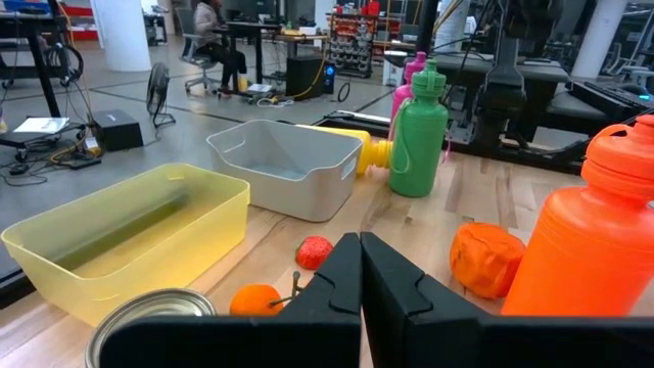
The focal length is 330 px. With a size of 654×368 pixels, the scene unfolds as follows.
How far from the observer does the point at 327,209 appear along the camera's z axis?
42.5 centimetres

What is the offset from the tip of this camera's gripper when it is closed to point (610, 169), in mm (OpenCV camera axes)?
(160, -30, 89)

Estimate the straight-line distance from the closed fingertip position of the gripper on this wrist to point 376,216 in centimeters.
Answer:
34.9

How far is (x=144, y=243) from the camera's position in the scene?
363 mm

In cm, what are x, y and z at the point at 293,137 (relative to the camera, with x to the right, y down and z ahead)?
(-5.8, -8.1, 53.7)

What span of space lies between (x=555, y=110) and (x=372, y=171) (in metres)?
0.65

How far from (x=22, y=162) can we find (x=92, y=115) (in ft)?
2.36

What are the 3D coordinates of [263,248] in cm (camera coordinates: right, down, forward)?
(-7.6, 7.0, 37.6)

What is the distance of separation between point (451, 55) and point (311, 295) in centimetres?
119.8

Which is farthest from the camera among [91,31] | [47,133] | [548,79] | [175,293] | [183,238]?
[91,31]

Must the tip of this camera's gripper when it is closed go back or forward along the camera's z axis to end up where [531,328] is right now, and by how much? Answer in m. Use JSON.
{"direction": "back", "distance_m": 0.075}

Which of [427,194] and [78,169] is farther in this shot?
[78,169]

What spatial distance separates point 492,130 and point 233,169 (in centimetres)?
52.4

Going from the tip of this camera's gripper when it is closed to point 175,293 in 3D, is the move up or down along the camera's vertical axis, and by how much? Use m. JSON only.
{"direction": "down", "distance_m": 0.061}

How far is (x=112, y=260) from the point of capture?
1.105ft

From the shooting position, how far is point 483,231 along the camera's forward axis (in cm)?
32.2

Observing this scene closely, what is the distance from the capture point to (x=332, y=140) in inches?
20.13

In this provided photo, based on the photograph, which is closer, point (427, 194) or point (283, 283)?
point (283, 283)

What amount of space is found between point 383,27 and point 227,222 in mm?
5070

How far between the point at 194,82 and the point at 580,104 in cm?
492.1

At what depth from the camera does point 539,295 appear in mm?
242

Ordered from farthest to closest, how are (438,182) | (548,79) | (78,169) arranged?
(78,169) → (548,79) → (438,182)

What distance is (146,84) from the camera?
16.352 ft

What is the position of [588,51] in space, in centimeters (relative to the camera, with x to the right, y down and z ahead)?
(308.9, -162.4, 391.8)

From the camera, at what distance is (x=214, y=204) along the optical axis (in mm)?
400

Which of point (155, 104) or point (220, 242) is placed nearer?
point (220, 242)

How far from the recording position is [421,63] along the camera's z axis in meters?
0.56
